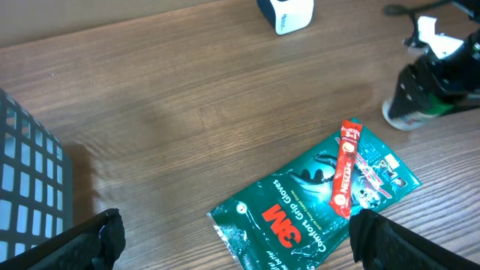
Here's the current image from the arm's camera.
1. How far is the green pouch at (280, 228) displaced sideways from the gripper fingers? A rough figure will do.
0.05 metres to the right, roughly.
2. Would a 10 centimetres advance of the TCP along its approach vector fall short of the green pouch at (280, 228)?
yes
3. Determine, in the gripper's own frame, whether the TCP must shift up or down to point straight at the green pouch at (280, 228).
Shift down.
